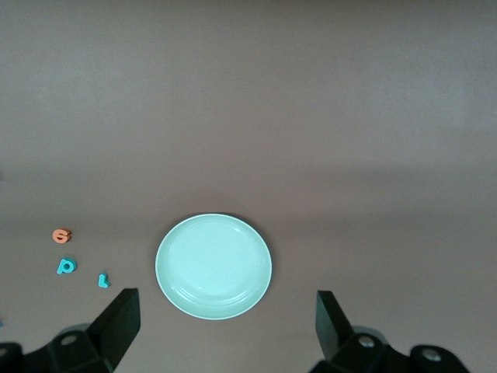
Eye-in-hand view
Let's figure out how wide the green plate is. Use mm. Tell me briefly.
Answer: About 198 millimeters.
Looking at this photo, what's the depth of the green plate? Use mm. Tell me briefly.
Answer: 532 millimeters, roughly.
